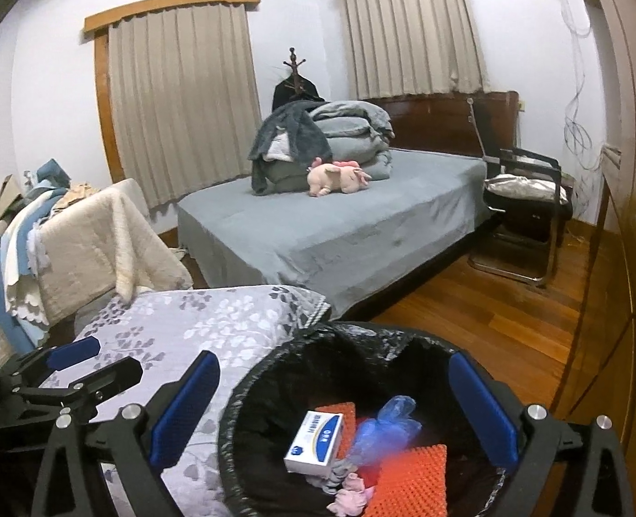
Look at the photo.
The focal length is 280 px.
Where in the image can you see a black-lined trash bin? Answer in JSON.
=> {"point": [261, 389]}
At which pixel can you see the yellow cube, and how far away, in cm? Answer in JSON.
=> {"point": null, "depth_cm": null}
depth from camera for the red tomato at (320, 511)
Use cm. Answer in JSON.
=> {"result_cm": null}
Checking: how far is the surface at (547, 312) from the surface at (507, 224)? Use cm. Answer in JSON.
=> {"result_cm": 94.2}
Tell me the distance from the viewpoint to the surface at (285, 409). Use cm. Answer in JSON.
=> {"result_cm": 35.8}
